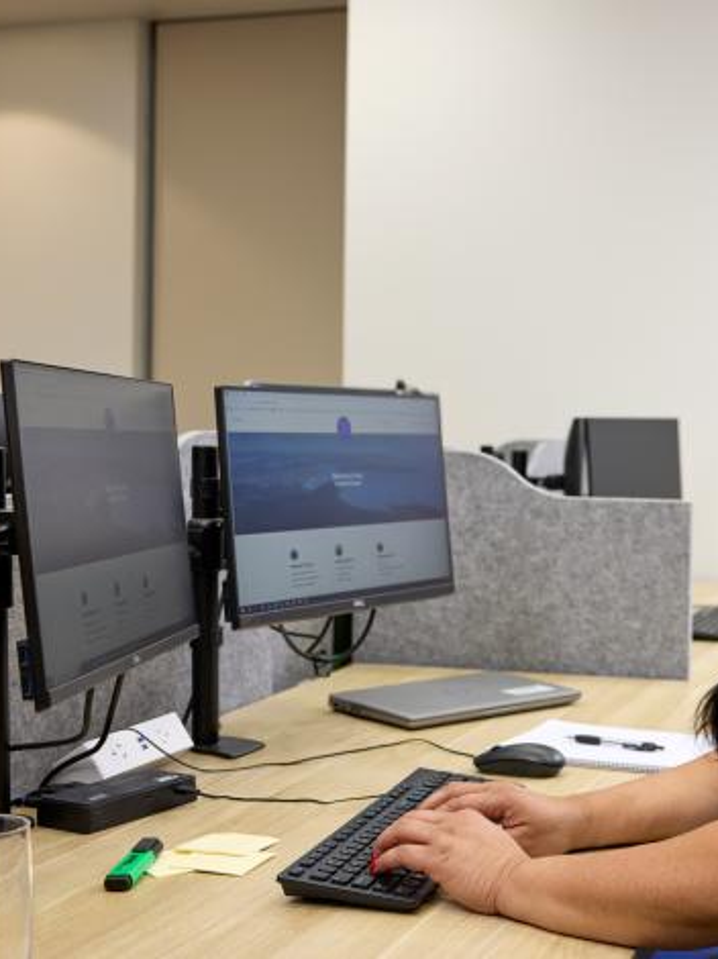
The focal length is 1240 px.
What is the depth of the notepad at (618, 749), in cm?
140.7
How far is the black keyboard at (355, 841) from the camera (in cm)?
93.5
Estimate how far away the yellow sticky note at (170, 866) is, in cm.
98.8
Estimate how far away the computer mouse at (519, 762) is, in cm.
129.5
